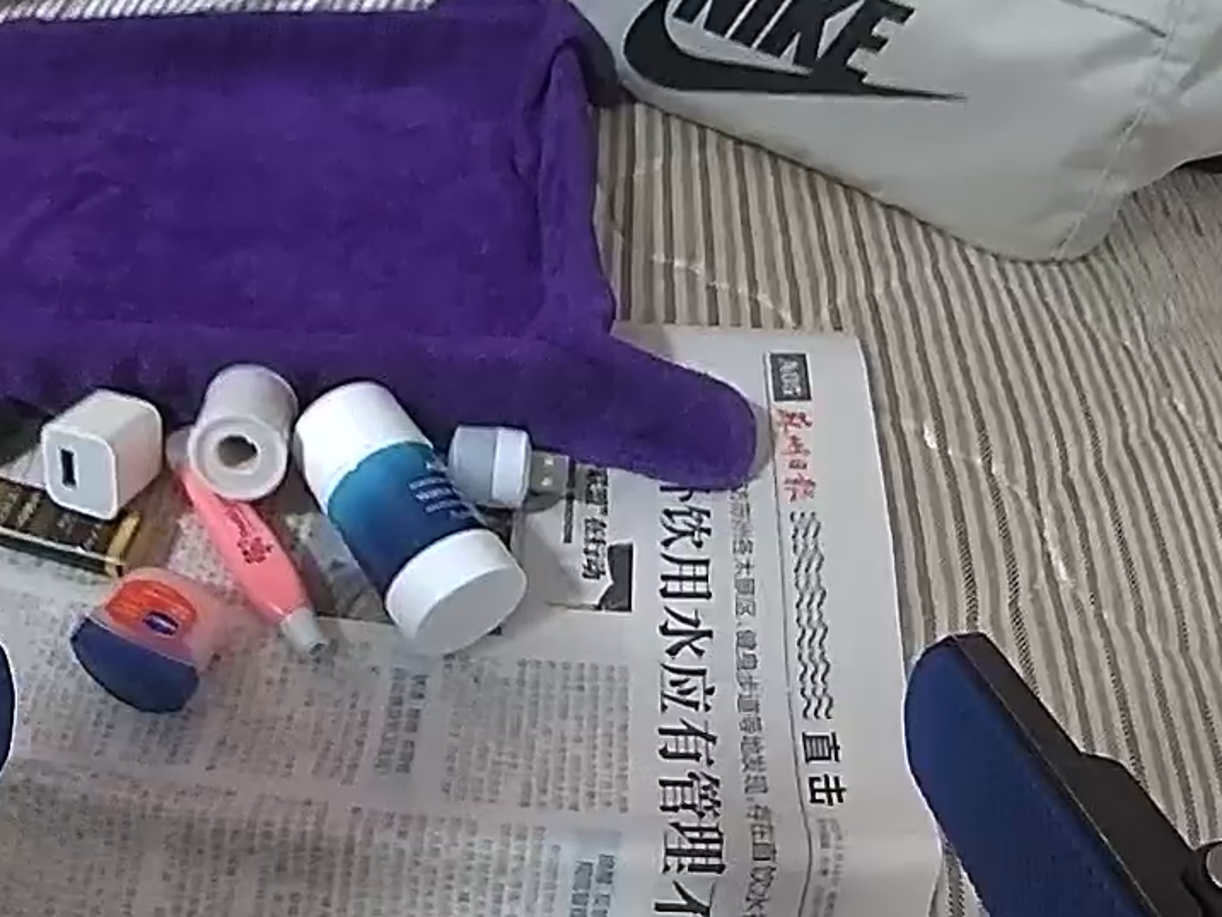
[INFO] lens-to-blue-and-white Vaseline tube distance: 0.260 meters
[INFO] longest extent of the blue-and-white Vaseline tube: 0.081 meters
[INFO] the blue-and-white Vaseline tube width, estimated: 0.033 meters
